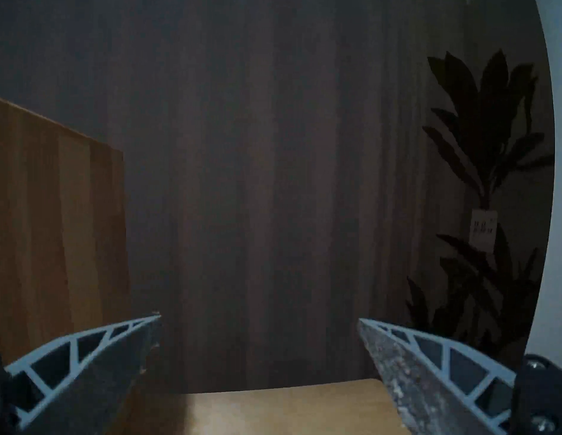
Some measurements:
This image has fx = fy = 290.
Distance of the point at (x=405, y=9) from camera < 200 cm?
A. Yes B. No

A. Yes

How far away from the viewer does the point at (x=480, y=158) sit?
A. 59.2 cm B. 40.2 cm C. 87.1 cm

C. 87.1 cm

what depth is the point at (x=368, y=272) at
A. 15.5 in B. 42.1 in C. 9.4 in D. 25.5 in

B. 42.1 in

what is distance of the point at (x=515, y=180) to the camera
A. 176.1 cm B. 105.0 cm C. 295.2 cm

B. 105.0 cm

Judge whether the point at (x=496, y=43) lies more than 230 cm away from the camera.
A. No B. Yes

A. No

